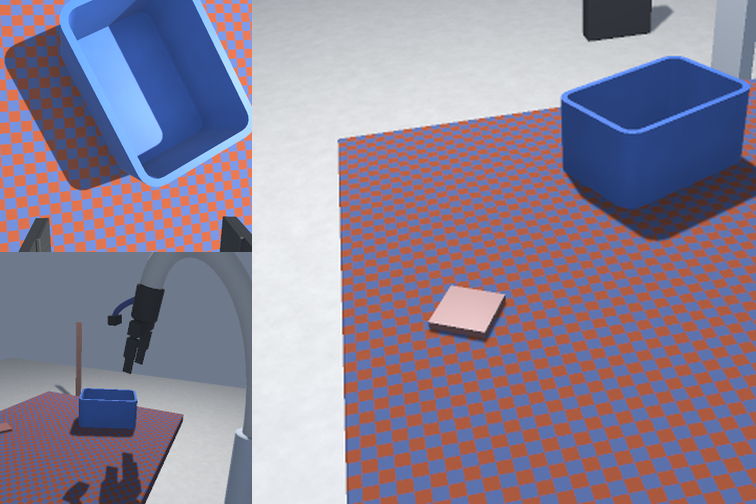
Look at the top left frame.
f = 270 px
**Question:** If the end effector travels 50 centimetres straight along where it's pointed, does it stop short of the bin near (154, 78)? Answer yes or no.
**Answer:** no

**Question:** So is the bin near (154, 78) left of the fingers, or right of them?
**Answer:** right

